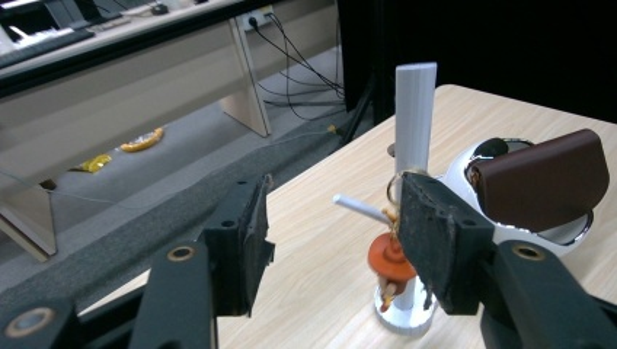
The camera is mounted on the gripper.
Compared to 6.6 centimeters, is the pouch wider?
[a] No
[b] Yes
b
So which is further, the pouch or the post?
[a] the pouch
[b] the post
a
